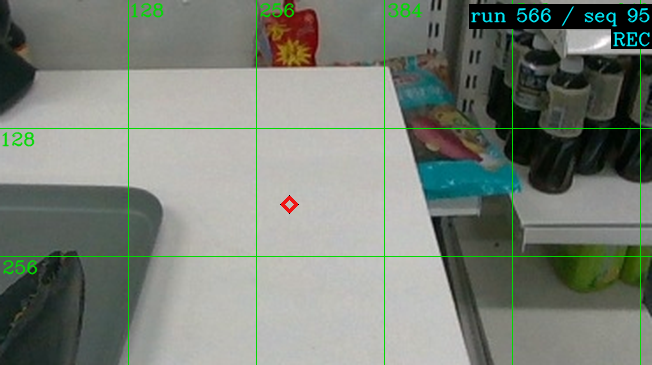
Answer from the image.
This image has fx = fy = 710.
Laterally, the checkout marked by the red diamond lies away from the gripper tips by 2 cm to the left.
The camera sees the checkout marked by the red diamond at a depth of 52 cm.
